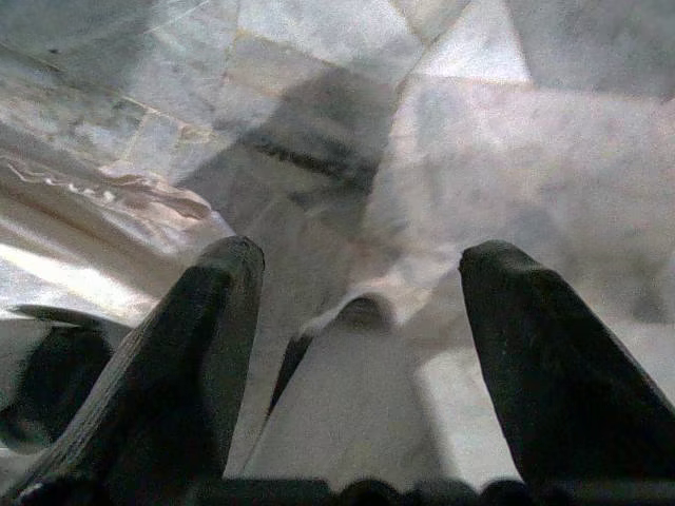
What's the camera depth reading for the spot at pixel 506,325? 0.078 m
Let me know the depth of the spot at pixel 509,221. 0.628 m
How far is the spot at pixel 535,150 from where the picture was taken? 0.628 m
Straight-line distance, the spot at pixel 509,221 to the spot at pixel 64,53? 0.753 m
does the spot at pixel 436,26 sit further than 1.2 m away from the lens no
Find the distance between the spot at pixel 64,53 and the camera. 0.682 m
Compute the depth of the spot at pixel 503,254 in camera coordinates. 0.089 m
